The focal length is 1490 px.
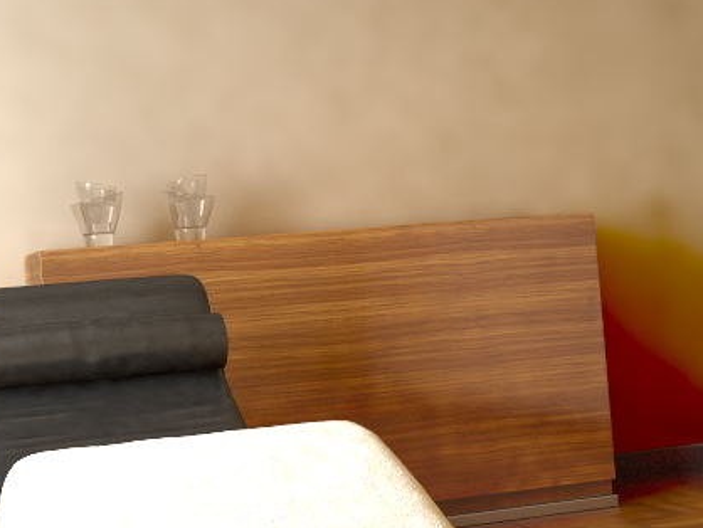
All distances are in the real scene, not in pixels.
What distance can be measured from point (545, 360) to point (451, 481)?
0.47 meters

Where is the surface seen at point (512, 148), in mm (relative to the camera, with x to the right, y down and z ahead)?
(531, -382, 4945)

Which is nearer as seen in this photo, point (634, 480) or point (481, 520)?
point (481, 520)

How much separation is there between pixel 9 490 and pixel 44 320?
1.11 m

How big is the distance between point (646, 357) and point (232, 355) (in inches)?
63.5

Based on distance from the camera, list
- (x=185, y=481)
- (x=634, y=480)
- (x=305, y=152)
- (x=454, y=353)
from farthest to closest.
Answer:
(x=634, y=480), (x=305, y=152), (x=454, y=353), (x=185, y=481)

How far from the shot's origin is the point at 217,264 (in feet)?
13.7

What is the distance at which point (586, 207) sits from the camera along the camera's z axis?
198 inches

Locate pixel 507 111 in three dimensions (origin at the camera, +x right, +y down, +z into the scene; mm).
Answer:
(515, -505, 4944)

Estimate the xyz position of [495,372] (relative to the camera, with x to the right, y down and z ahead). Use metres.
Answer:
(0.43, 0.32, 4.42)

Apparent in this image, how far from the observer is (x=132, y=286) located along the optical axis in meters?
3.55

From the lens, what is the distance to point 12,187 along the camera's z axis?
443 centimetres

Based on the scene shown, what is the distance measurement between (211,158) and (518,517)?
144 centimetres

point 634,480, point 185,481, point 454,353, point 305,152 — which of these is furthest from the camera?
point 634,480

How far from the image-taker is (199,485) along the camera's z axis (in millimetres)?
2256

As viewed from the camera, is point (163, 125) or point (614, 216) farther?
point (614, 216)

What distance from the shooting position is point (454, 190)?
4877mm

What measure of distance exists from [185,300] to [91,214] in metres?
0.74

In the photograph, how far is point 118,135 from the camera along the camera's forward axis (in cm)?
453

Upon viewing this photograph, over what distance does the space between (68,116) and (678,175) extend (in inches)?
82.3

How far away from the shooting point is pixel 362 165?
4.78 m

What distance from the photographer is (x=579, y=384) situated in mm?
4504

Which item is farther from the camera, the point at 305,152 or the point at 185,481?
the point at 305,152
